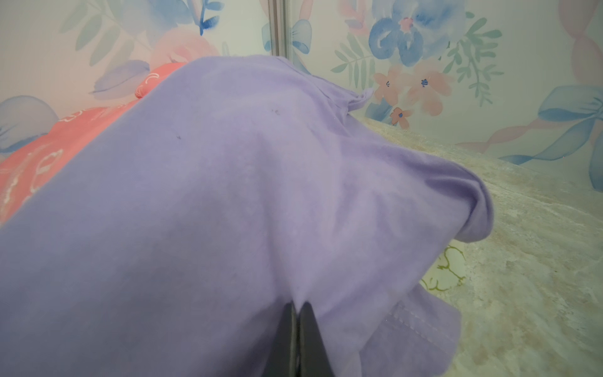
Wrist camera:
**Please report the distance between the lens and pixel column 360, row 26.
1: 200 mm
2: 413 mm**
2

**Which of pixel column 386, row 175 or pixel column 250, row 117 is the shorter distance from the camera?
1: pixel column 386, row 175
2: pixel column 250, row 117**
2

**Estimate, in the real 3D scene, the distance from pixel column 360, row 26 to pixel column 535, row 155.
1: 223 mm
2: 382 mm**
2

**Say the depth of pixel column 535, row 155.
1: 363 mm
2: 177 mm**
1

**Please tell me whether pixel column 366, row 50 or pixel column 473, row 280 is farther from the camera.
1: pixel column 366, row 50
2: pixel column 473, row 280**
1

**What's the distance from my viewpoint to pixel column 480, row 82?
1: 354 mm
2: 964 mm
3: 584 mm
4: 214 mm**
1

